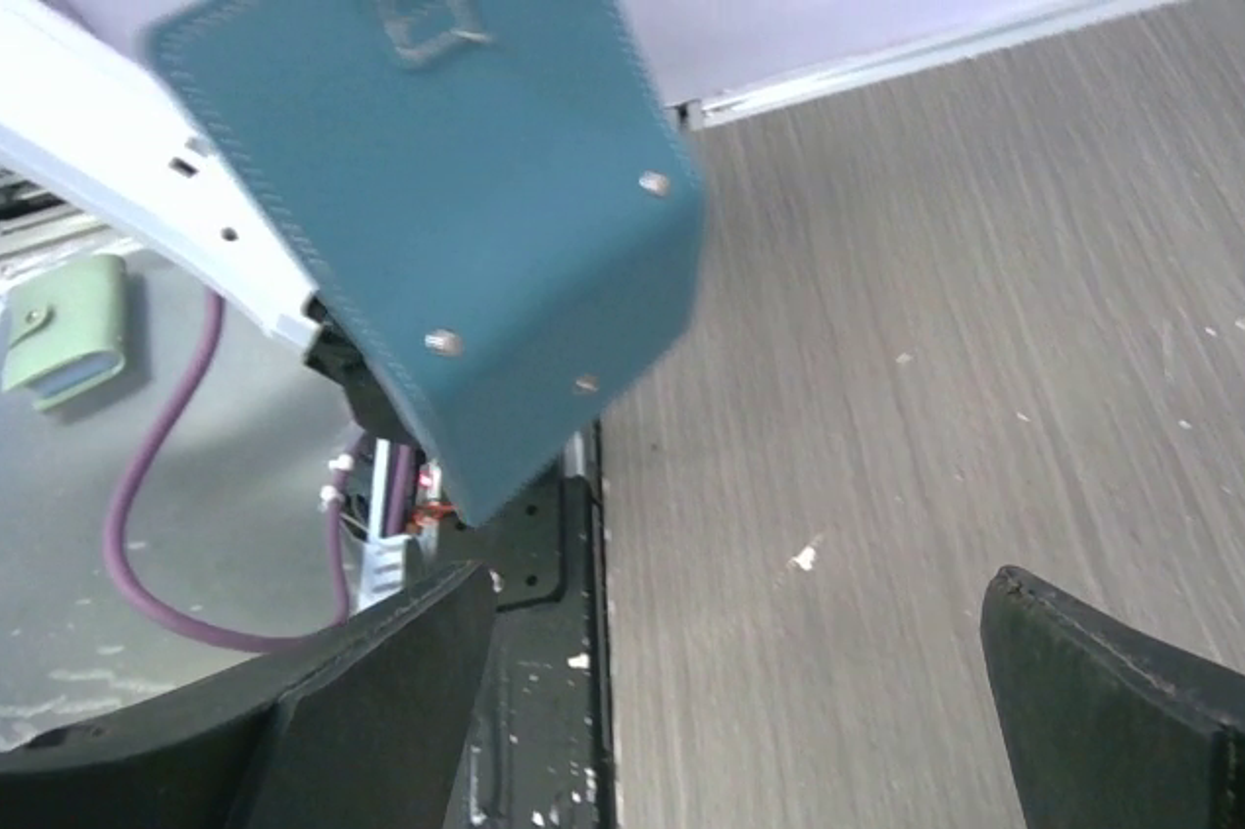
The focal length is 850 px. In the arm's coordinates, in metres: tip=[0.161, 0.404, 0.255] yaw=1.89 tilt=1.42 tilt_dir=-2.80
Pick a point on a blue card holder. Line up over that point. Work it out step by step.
Blue card holder: pixel (453, 147)
Spot straight below the gripper: (847, 816)
Gap right in the image ≈ -0.057 m
Gap up in the image ≈ 0.100 m
Image right, in the arm's axes = (cos(yaw), sin(yaw)) = (cos(1.89), sin(1.89)) = (-0.314, 0.949)
Image up, in the arm's axes = (-sin(yaw), cos(yaw)) = (-0.949, -0.314)
Move = gap right * image right + gap up * image up = -0.057 * (-0.314, 0.949) + 0.100 * (-0.949, -0.314) = (-0.077, -0.085) m
Goal = tip + move = (0.161, 0.404) + (-0.077, -0.085) = (0.084, 0.319) m
Length of the move = sqrt((-0.077)^2 + (-0.085)^2) = 0.115 m
Lined up before moving (within 0.02 m)? 0.115 >= 0.02, so no
